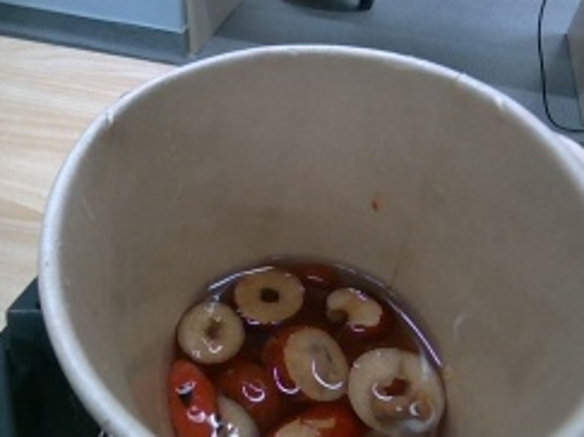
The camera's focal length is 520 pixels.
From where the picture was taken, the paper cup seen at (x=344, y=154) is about 4.6 inches away.
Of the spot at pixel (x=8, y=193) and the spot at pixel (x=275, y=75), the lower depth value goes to the spot at pixel (x=275, y=75).
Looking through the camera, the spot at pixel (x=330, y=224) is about 5.3 inches away.
